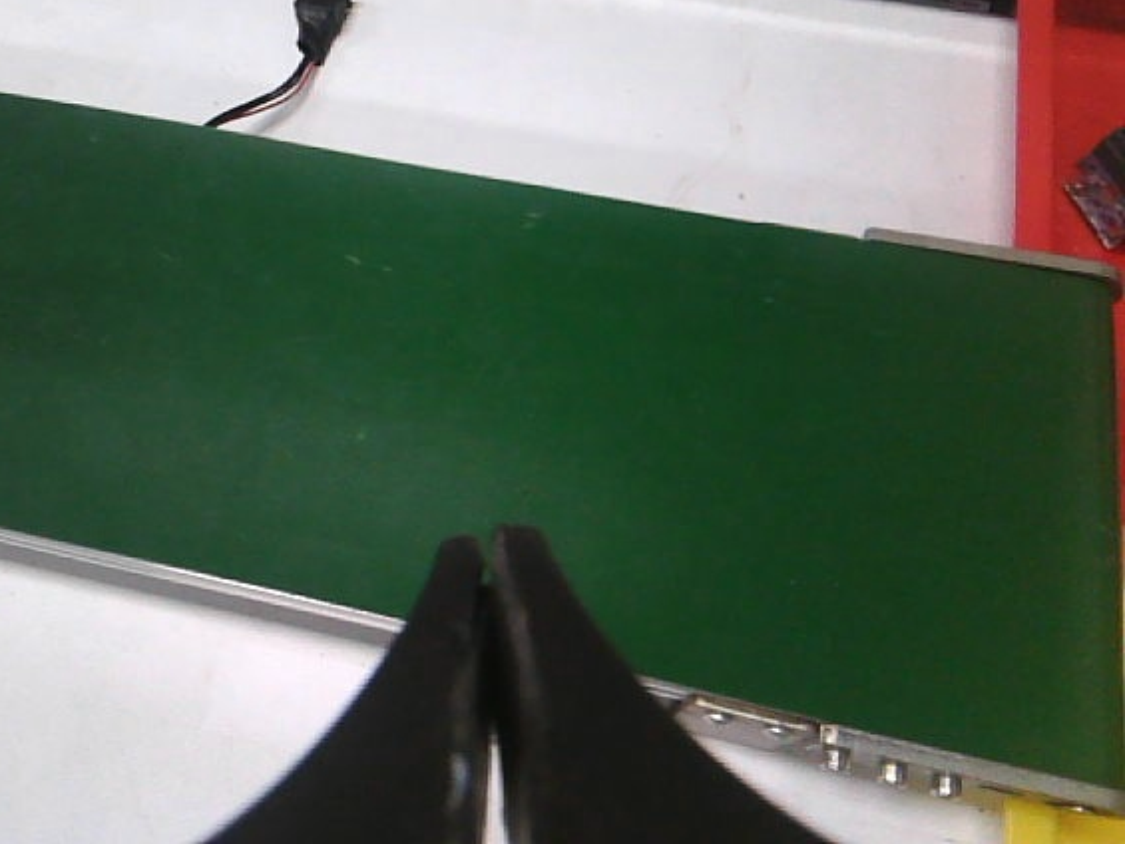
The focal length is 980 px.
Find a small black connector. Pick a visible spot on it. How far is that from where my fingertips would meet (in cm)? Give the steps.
Where the fingertips would meet: at (506, 612), depth ~ 11.7 cm
Small black connector: at (321, 6), depth ~ 43.8 cm
Ahead = object depth - fingertip depth = 43.8 - 11.7 = 32.1 cm
Right of the fingertips ~ -7.4 cm
Down from the fingertips ~ -18.2 cm
Distance = sqrt(ahead**2 + right**2 + down**2) = sqrt(32.1**2 + (-7.4)**2 + (-18.2)**2) = 37.6 cm
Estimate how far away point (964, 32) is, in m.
0.433
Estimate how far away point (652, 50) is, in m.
0.437
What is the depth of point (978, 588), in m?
0.269
